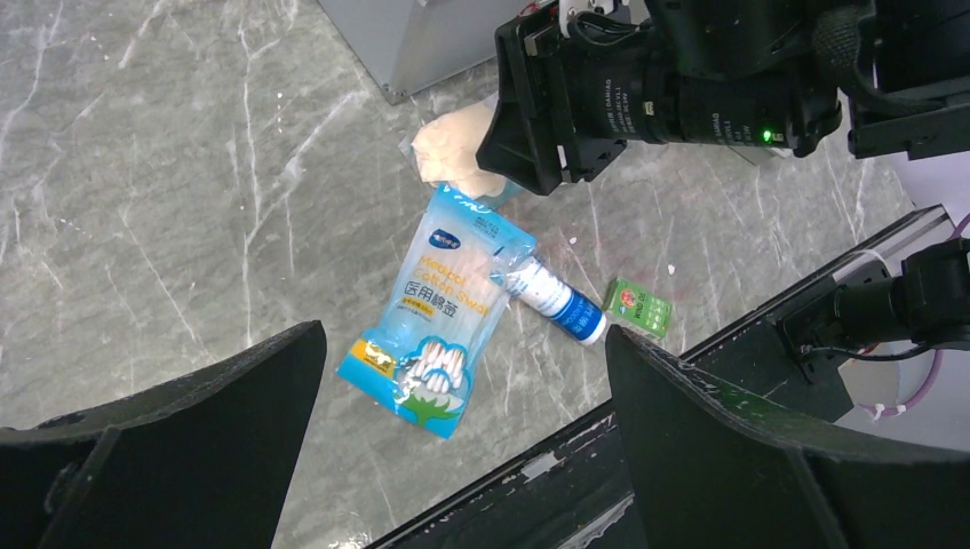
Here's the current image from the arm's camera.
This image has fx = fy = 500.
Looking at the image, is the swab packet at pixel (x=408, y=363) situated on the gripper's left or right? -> Left.
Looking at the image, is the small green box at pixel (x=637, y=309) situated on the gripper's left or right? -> Right.
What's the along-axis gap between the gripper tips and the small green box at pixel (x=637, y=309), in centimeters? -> 16.2 centimeters.
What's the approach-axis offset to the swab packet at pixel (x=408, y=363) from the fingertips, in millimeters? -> Roughly 88 millimeters.
